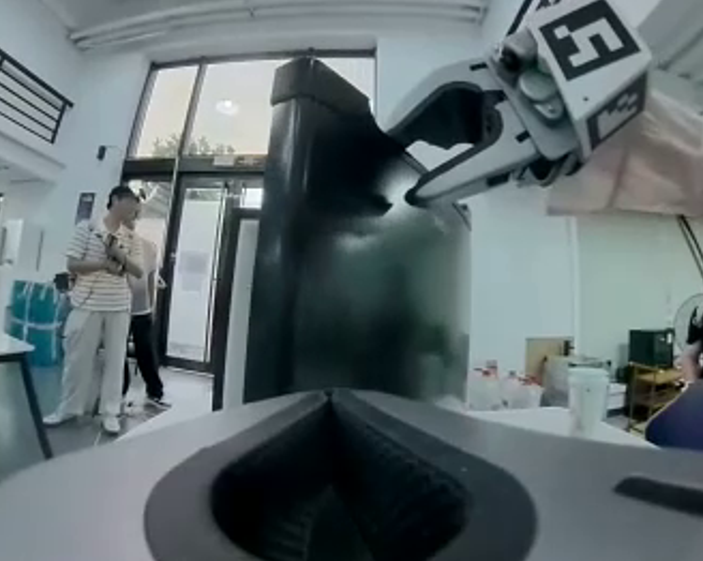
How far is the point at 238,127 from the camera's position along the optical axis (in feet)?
12.285

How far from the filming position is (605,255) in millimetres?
3341

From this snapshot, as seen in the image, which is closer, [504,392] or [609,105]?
[609,105]

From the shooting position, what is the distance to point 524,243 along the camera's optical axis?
11.052ft

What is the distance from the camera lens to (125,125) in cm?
342.7

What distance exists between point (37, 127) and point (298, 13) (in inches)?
151.46

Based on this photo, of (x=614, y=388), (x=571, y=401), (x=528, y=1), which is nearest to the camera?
(x=571, y=401)

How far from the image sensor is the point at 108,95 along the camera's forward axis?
134.13 inches

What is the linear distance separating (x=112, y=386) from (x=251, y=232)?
228.7 cm

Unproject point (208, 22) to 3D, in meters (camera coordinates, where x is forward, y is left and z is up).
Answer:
(3.350, 1.945, 3.520)

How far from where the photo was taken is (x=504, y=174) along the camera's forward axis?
215 mm

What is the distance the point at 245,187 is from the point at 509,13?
362.1 centimetres

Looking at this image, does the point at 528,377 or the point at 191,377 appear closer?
the point at 528,377

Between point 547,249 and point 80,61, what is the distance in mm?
6977

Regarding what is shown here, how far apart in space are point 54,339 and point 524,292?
537.0 cm

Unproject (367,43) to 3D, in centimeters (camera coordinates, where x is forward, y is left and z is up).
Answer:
(369.2, -26.0, 319.7)

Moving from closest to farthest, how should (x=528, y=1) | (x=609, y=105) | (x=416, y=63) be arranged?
(x=609, y=105), (x=528, y=1), (x=416, y=63)

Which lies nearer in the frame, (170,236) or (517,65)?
(517,65)

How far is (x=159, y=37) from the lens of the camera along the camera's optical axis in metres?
3.430

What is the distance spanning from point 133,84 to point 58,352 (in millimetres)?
3710

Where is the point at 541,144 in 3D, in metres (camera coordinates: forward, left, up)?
(0.186, -0.127, 0.087)

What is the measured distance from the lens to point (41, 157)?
9.571 feet

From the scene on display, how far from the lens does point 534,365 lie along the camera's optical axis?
10.145ft
